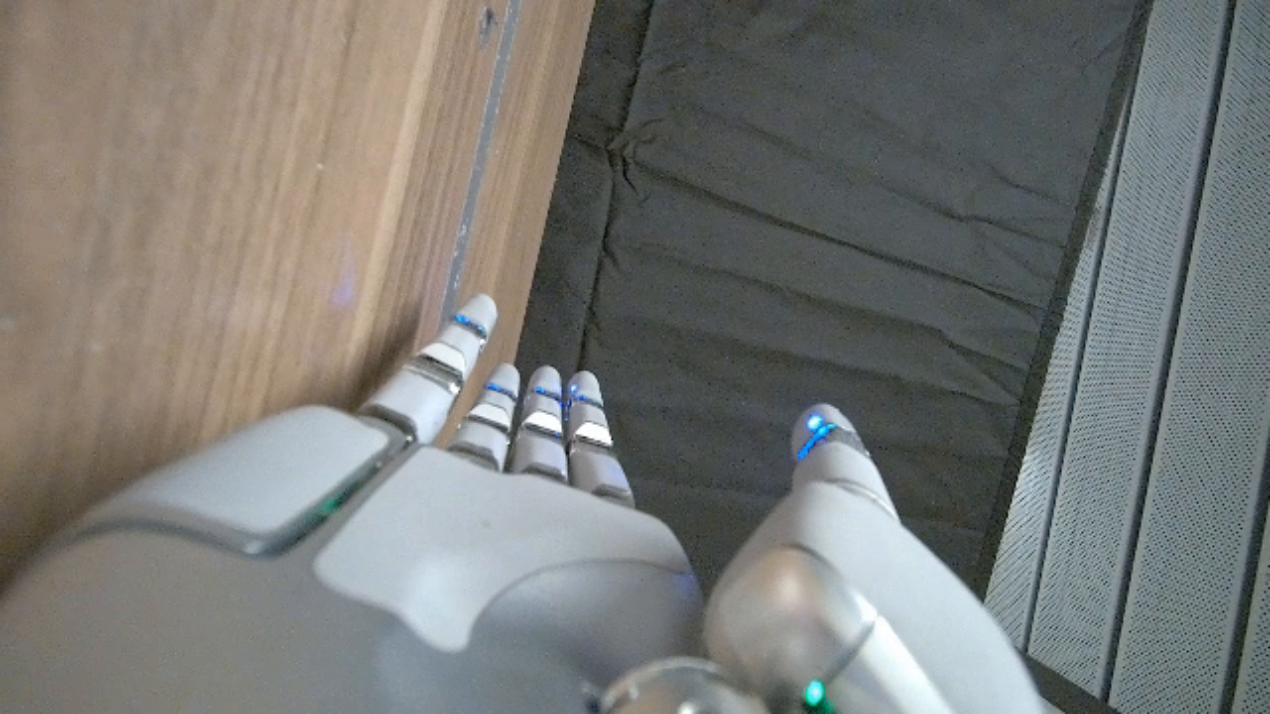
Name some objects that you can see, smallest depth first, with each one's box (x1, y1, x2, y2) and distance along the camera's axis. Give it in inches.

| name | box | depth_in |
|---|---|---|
| black fabric sheet | [518, 0, 1133, 585] | 25.2 |
| gray perforated metal panel | [984, 167, 1115, 649] | 54.8 |

